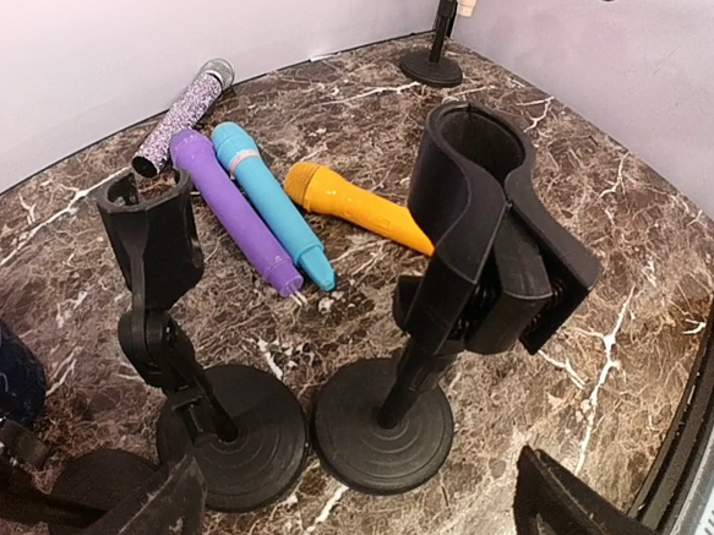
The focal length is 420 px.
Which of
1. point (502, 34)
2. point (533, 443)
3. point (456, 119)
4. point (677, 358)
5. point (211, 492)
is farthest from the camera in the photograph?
point (502, 34)

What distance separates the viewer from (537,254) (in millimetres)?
114

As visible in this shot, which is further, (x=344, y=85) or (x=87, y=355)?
(x=344, y=85)

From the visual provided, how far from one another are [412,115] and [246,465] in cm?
48.8

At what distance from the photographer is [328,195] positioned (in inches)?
15.74

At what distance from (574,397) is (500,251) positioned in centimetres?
30.0

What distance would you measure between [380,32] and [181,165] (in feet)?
1.72

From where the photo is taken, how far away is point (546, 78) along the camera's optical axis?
29.21 inches

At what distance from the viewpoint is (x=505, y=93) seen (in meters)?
0.65

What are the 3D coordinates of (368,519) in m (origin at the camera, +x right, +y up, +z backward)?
(0.008, -0.180, -0.264)

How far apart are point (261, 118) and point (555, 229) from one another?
0.48 m

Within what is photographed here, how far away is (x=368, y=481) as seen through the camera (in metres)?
0.27

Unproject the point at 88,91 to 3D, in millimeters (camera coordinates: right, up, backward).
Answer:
(-346, 227, -433)

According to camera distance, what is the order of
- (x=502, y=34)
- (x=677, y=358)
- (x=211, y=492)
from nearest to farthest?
(x=211, y=492)
(x=677, y=358)
(x=502, y=34)

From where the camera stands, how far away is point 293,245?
1.213 ft

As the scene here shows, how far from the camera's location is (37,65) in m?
0.36

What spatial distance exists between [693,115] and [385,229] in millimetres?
630

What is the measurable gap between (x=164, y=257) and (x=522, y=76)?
2.839 feet

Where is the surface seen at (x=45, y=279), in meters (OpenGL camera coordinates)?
(-0.309, -0.014, -0.339)

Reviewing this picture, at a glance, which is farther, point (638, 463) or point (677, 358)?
point (677, 358)

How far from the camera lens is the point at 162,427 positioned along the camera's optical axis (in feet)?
0.88

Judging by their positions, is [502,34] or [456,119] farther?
[502,34]

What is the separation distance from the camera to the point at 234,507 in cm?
24.6
